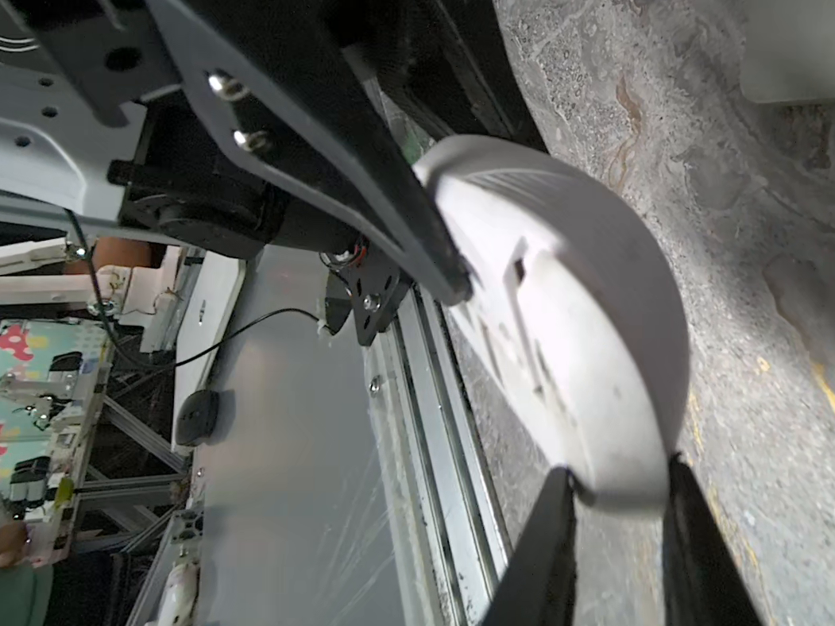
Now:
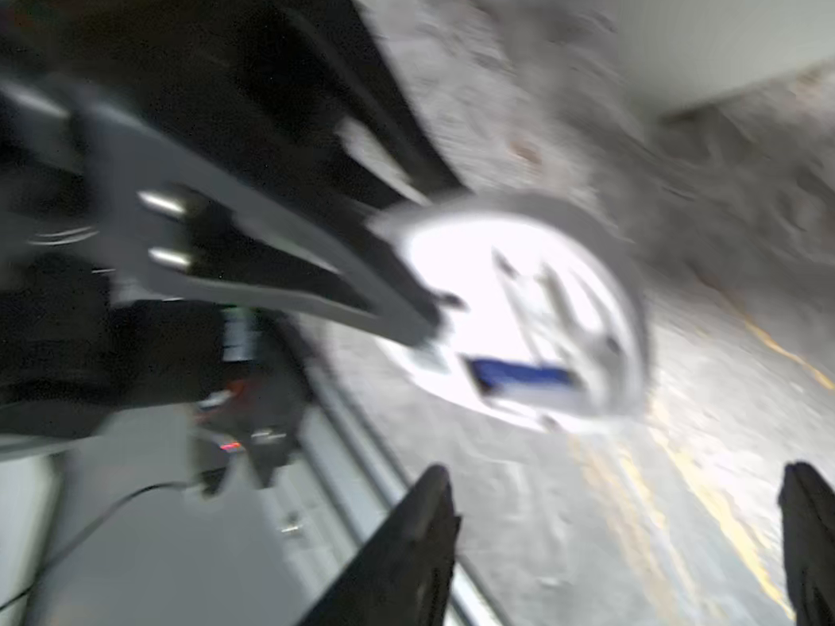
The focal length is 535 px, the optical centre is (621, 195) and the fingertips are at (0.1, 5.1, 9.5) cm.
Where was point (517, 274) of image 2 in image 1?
[517, 277]
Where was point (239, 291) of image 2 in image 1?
[299, 186]
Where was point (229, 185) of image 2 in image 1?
[264, 84]
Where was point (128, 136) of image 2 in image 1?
[166, 8]
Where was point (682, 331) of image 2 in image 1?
[742, 356]
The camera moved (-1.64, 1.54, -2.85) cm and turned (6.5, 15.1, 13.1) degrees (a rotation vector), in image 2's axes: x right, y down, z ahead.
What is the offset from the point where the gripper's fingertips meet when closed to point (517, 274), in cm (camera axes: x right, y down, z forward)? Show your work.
Match in image 1: (517, 277)
Lens distortion: small
Corrected for the turn = (517, 277) rotated by (-6.5, -15.1, -13.1) degrees = (387, 392)
Disparity in x = 387 − 517 = -130 px
Pixels from centre = 387 − 621 = -234 px
Depth = (focal length × move right − pixels from centre × move ahead) / disparity = (535 × (-1.64) − (-234) × (-2.85)) / (-130) = (-877.4 − 666.9) / (-130) = -1544.3 / (-130) = 11.9 cm
Right of the camera = (x − centre x) × depth / focal length = (517 − 621) × 11.9 / 535 = -2.3 cm
Down from the camera = (y − centre y) × depth / focal length = (274 − 195) × 11.9 / 535 = 1.8 cm
From the fingertips = (right, down, depth) − fingertips = (-2.3, 1.8, 11.9) − (0.1, 5.1, 9.5) = (-2.4, -3.3, 2.4) cm
Between the fingers? no
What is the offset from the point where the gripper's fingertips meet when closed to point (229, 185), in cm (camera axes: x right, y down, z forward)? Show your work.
Match in image 1: (264, 84)
Lens distortion: small
Corrected for the turn = (264, 84) rotated by (-6.5, -15.1, -13.1) degrees = (1, 248)
Disparity in x = 1 − 229 = -228 px
Pixels from centre = 1 − 621 = -620 px
Depth = (focal length × move right − pixels from centre × move ahead) / disparity = (535 × (-1.64) − (-620) × (-2.85)) / (-228) = (-877.4 − 1767) / (-228) = -2644.4 / (-228) = 11.6 cm
Right of the camera = (x − centre x) × depth / focal length = (229 − 621) × 11.6 / 535 = -8.5 cm
Down from the camera = (y − centre y) × depth / focal length = (185 − 195) × 11.6 / 535 = -0.2 cm
From the fingertips = (right, down, depth) − fingertips = (-8.5, -0.2, 11.6) − (0.1, 5.1, 9.5) = (-8.6, -5.3, 2.1) cm
Between the fingers? no
